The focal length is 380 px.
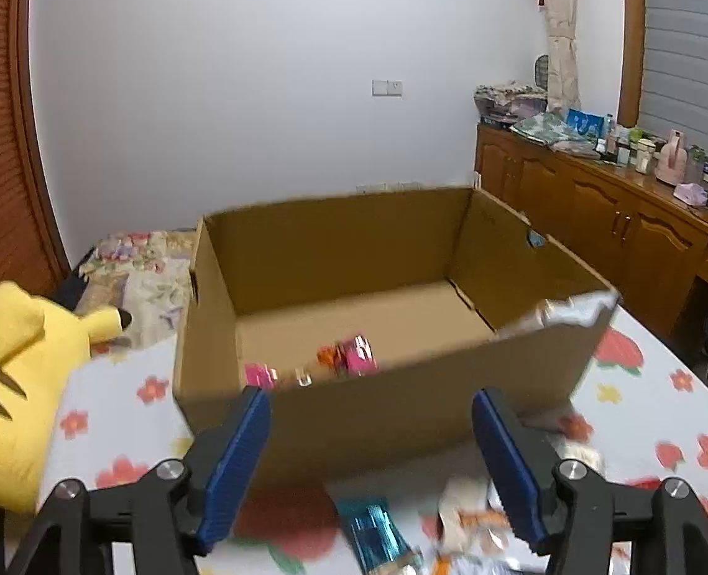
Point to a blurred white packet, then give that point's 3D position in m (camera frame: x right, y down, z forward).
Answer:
[569, 314], at (0.142, 0.017, 0.224)

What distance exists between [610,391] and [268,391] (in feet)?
1.093

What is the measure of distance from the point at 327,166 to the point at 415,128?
553 mm

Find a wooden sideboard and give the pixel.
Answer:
(625,230)

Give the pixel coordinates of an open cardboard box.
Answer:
[376,416]

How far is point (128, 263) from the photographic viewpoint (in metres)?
1.038

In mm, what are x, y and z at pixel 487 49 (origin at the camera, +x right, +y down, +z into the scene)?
(768, -1421, 1850)

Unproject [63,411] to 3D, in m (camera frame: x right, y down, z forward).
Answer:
(-0.298, 0.124, 0.291)

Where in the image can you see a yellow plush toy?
(4, 398)

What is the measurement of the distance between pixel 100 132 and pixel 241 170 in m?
0.842

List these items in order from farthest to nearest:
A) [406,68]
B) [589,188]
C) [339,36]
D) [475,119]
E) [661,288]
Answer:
1. [475,119]
2. [406,68]
3. [339,36]
4. [589,188]
5. [661,288]

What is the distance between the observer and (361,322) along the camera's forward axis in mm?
415

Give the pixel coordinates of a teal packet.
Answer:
[376, 528]

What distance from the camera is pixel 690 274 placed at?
0.934 m

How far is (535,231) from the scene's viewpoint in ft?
1.089

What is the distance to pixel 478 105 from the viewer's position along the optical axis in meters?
2.027

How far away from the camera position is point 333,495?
248 mm

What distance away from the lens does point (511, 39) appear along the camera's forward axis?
1835 millimetres

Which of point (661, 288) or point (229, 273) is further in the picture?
point (661, 288)

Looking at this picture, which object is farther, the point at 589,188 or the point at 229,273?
the point at 589,188

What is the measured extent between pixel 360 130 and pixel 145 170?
1.195m

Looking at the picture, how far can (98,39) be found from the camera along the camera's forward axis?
1292 mm
